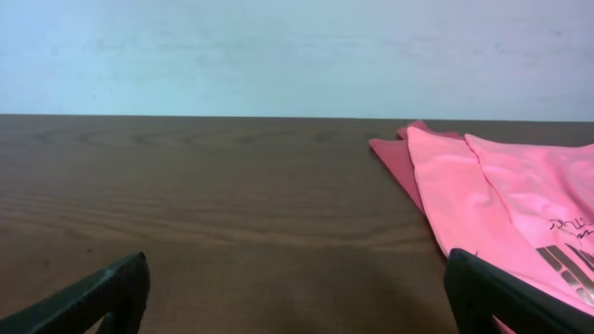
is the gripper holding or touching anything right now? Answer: No, nothing is held between the two dark fingers.
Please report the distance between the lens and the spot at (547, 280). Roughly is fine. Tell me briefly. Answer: Around 273 millimeters.
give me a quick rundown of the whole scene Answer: A dark brown wood-grain surface runs back to a plain pale wall. A piece of bright pink fabric with some dark printed markings lies on the right side and runs out of frame. Two black gripper fingers poke in at the bottom left and bottom right.
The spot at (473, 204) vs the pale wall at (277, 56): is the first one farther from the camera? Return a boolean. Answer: false
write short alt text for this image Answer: Wrist-camera view of pink fabric with dark print lying on a dark wooden surface in front of a pale wall.
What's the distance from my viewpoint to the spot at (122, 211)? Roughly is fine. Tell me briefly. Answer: 375 millimeters.
